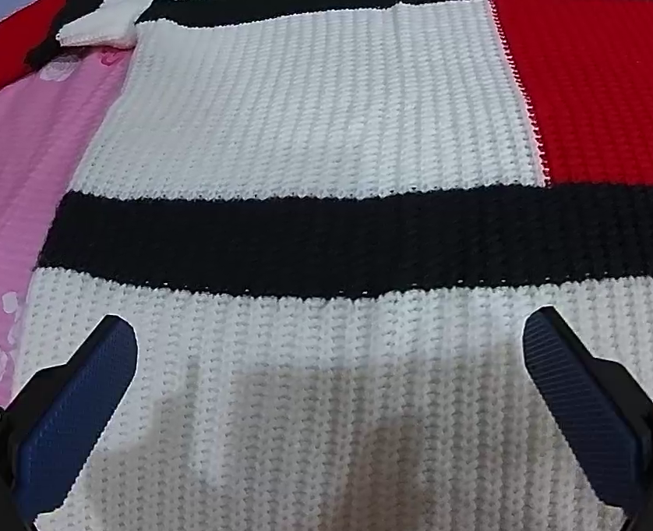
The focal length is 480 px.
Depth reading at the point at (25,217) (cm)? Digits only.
22.4
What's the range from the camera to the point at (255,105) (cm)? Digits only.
22.6
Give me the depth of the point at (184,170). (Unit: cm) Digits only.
21.1
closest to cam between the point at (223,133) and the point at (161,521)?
point at (161,521)
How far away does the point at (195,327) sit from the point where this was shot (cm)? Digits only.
17.1
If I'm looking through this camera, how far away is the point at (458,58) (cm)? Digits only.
22.2
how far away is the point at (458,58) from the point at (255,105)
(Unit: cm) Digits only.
10.7
